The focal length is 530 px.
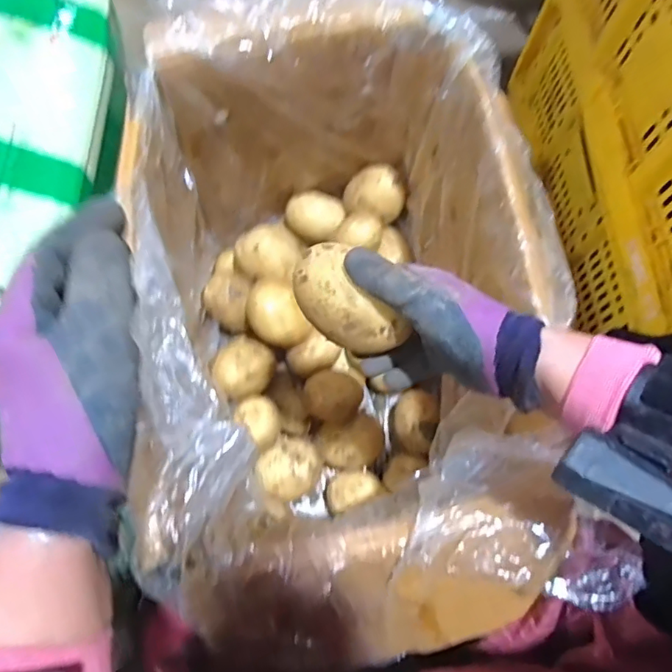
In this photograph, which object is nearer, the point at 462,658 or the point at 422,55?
the point at 462,658

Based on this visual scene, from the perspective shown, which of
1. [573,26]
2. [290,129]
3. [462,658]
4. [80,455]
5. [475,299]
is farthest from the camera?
[573,26]

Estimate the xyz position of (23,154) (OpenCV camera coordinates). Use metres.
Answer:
(-0.257, -0.149, 0.429)

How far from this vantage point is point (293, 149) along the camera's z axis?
65.4 centimetres

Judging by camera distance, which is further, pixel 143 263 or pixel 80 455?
pixel 143 263

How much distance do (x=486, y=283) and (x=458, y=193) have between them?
0.12 m

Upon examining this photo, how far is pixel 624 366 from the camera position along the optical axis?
1.013 feet

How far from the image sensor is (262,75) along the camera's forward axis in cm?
53.9

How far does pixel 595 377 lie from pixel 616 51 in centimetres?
50.0

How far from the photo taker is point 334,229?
738mm

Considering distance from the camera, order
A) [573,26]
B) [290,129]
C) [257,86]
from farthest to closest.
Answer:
[573,26], [290,129], [257,86]

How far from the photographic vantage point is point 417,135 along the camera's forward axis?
64.0cm

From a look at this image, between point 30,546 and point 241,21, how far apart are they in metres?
0.50

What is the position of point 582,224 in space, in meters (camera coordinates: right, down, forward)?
(0.335, -0.152, 0.727)

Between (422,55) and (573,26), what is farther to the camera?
(573,26)

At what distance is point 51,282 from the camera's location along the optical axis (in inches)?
9.68

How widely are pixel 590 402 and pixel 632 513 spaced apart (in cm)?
6.3

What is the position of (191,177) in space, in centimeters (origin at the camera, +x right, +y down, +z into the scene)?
(-17.0, -18.6, 61.9)

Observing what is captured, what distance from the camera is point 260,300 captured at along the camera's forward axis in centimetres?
64.1

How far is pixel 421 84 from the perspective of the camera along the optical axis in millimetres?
577

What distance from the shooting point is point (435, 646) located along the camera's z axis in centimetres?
42.7

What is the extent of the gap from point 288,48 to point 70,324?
0.41m

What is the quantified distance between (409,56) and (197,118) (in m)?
0.23
